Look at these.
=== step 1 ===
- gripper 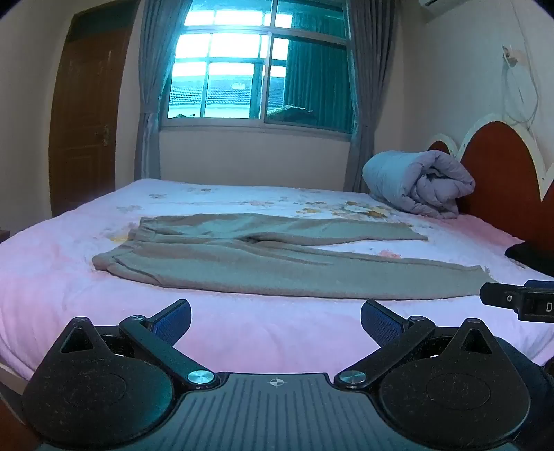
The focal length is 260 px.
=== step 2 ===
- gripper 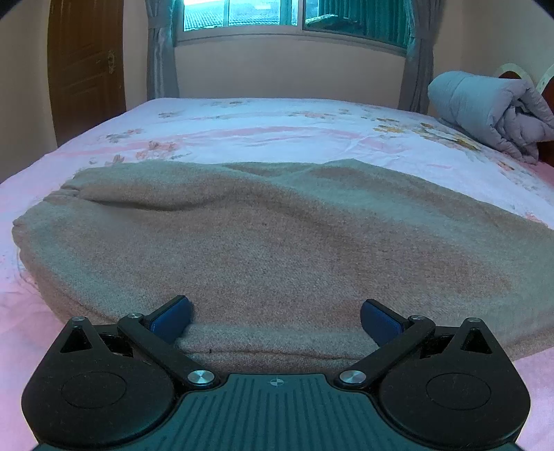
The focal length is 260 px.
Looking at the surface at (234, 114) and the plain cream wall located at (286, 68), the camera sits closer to the surface at (234, 114).
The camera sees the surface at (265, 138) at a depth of 0.4 metres.
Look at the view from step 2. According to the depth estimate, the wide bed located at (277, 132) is 0.5 metres from the camera.
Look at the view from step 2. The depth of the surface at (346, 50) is 1.3 metres.
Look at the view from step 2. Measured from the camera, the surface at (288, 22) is 1.3 metres away.
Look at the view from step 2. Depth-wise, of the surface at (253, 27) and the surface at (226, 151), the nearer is the surface at (226, 151).
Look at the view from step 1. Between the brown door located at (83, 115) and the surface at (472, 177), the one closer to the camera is the surface at (472, 177).
